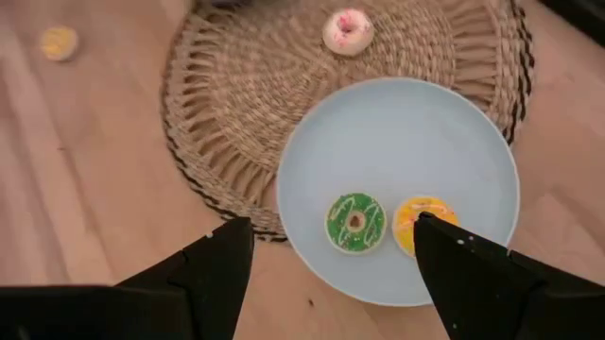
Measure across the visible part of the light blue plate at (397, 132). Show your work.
Actual size ≈ 18.2 cm
Edge pixels: (302, 260), (486, 116)
Size in pixels = sqrt((486 - 302)^2 + (260 - 116)^2) = 234 px
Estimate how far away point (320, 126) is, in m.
0.28
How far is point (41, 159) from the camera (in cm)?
36.4
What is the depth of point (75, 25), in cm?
42.1
